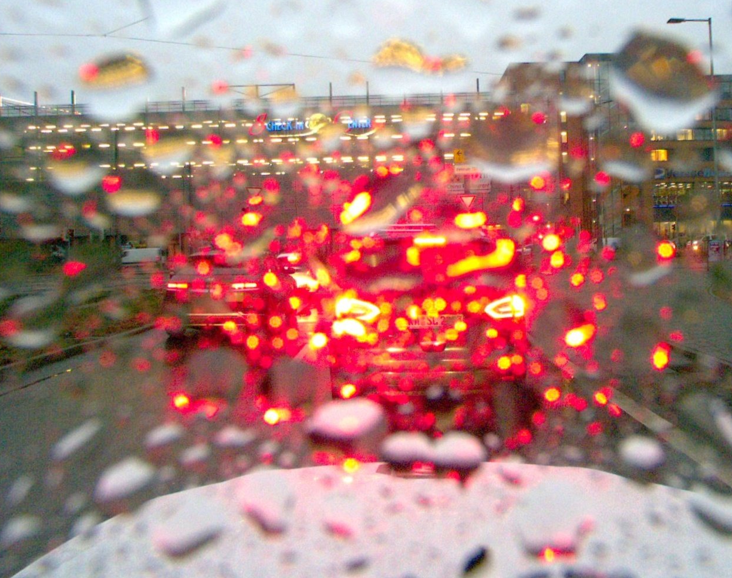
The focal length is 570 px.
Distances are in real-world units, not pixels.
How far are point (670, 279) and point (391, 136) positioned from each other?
14110 millimetres

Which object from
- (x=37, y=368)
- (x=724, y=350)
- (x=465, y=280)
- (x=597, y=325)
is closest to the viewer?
(x=465, y=280)

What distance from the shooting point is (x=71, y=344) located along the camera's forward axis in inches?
365

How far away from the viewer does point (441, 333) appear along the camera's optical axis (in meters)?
4.79

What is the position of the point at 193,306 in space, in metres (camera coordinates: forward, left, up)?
(10.18, 2.92, -0.27)

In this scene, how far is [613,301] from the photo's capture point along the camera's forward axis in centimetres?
1290

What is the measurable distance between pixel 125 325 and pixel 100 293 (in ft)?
38.7

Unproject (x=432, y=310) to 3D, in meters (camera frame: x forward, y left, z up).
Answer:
(4.80, -0.58, -0.17)

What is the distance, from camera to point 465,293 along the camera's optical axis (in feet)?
15.8

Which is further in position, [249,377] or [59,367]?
[249,377]

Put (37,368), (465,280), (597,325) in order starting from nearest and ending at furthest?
(465,280)
(37,368)
(597,325)

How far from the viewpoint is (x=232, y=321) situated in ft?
33.7

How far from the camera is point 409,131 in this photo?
2652 cm

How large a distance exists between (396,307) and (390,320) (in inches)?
4.5

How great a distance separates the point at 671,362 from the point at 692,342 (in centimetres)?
89

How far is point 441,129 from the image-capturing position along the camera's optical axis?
86.4 feet

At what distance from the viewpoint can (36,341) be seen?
9897 mm

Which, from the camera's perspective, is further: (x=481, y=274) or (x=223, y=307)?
(x=223, y=307)

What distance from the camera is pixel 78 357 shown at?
896 centimetres

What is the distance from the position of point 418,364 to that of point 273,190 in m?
22.6

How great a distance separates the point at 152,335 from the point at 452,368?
7.53 metres

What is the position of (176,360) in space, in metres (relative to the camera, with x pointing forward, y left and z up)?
(10.01, 3.12, -1.14)

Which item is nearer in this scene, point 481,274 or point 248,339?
point 481,274
